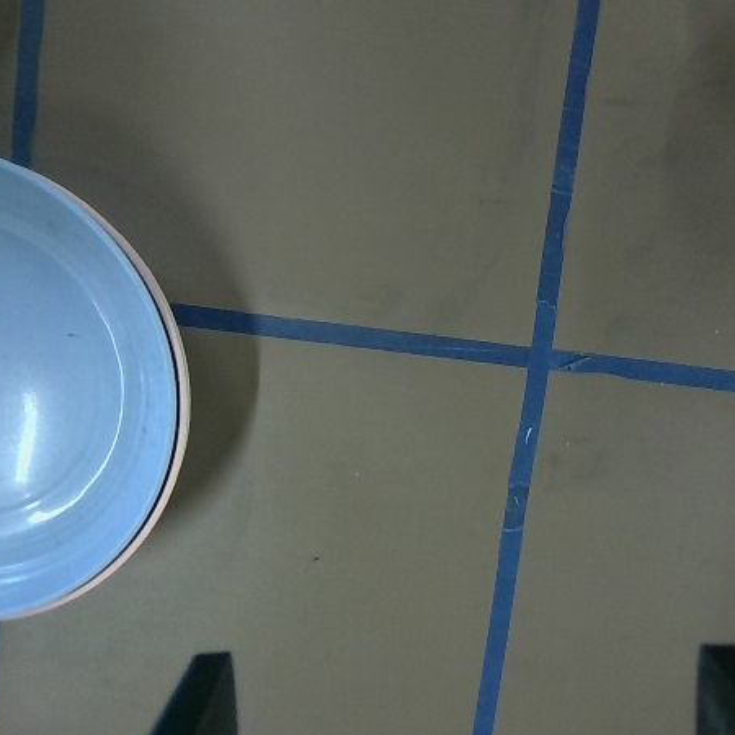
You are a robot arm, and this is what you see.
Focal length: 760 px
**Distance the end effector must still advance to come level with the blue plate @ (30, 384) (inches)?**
It's 7.5 in.

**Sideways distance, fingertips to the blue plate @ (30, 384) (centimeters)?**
Best guess: 18.4 cm left.

